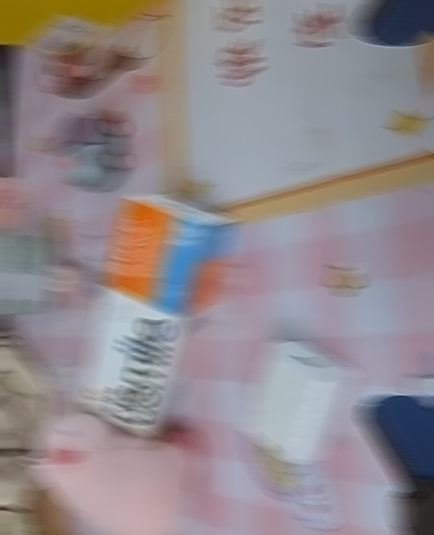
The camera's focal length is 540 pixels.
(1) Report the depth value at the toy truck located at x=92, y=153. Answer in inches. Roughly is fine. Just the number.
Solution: 16
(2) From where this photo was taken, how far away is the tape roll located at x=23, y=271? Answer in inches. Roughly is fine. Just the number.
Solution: 18
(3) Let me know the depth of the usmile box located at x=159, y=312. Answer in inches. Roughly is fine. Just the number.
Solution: 13
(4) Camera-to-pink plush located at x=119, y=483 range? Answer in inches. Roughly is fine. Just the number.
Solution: 13
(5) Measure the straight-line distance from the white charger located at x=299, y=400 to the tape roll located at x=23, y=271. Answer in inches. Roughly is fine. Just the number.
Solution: 12
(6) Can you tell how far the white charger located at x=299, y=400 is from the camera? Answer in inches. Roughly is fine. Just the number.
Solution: 10
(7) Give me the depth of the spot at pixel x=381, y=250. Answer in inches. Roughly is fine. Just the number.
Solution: 10
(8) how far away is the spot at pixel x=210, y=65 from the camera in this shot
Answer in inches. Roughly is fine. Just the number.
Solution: 14
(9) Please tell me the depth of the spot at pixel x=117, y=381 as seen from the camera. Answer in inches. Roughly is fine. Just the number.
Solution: 13
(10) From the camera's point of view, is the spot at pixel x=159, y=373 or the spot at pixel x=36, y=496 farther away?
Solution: spot at pixel x=36, y=496
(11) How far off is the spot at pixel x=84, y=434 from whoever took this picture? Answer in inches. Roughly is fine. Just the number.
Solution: 13
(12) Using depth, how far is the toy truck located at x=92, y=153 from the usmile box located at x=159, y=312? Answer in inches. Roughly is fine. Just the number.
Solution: 6
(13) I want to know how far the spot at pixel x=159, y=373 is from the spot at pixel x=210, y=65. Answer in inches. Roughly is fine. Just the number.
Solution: 8
